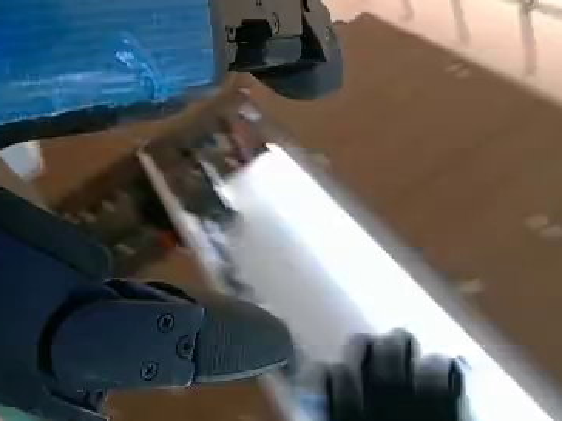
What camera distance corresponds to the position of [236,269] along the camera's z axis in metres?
2.82

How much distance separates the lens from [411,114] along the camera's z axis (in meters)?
2.82

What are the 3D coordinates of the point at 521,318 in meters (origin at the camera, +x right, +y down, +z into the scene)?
(0.744, 0.337, 1.965)

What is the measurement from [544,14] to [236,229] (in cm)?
197.7

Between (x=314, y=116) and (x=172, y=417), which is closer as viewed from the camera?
(x=172, y=417)

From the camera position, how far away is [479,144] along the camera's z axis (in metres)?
2.54

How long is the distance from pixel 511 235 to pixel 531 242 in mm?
74

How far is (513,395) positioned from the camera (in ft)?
6.02

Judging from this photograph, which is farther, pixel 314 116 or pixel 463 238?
pixel 314 116

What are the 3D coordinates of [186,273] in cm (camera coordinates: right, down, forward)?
(-41.0, 27.1, 258.2)

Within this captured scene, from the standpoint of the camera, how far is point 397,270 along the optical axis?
2.34 meters

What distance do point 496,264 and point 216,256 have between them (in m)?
1.27

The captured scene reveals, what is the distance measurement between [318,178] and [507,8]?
1.58 metres

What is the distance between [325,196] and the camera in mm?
2781

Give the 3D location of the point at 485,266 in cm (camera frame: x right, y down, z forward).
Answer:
(69.3, 18.9, 214.1)

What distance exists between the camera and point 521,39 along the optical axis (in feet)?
10.99

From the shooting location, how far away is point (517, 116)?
2563 millimetres

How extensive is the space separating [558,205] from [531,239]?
0.549 feet

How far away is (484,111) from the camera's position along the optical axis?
2660 mm

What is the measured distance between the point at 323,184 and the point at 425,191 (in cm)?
46.7

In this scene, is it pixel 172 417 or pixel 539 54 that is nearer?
pixel 172 417
